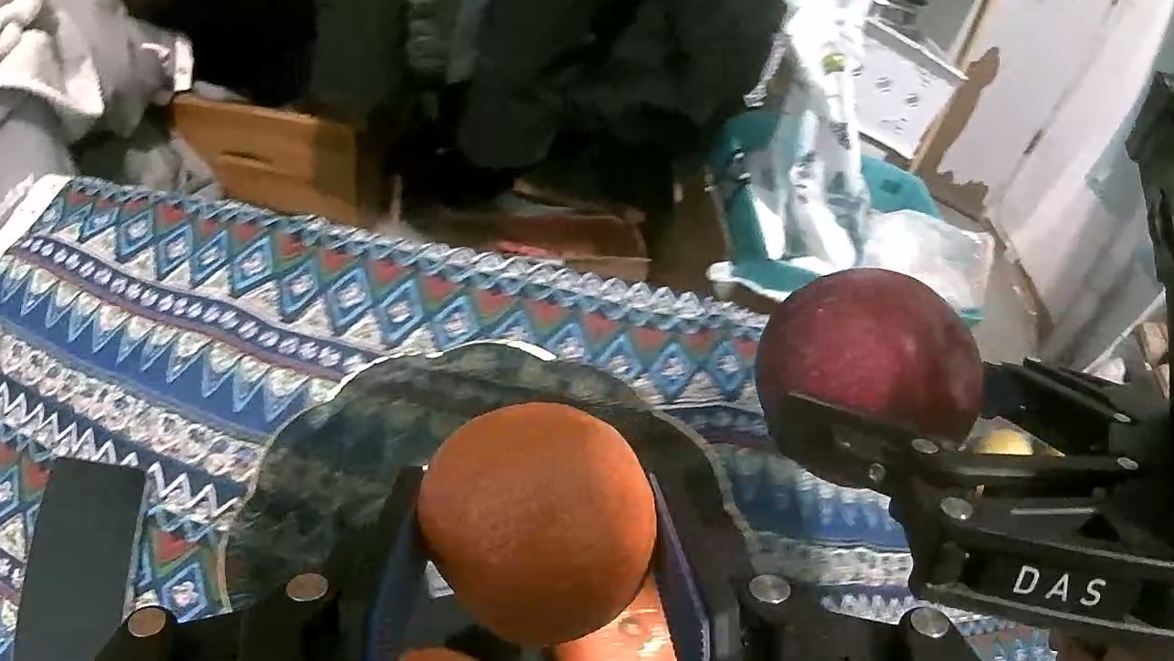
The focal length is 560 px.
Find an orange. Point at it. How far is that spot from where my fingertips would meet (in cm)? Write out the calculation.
Where the fingertips would meet: pixel (533, 482), depth ≈ 13.1 cm
Orange: pixel (535, 505), depth ≈ 8.8 cm
Forward = object depth - fingertip depth = 8.8 - 13.1 = -4.3 cm
Right of the fingertips ≈ 0.1 cm
Down from the fingertips ≈ -0.7 cm
Distance = √(forward² + right² + down²) = √((-4.3)² + 0.1² + (-0.7)²) = 4.4 cm
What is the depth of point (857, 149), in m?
0.488
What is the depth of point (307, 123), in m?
0.681
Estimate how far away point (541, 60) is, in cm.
45.3
